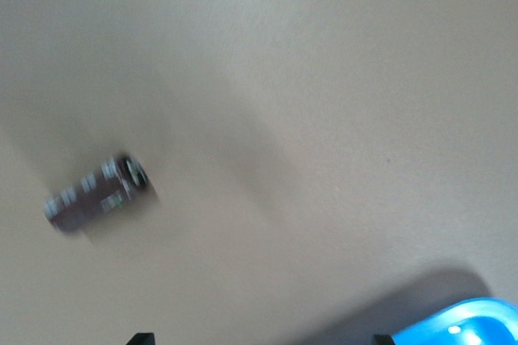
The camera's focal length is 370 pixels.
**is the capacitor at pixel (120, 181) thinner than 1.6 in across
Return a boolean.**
true

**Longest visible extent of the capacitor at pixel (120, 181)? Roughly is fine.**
approx. 3 in

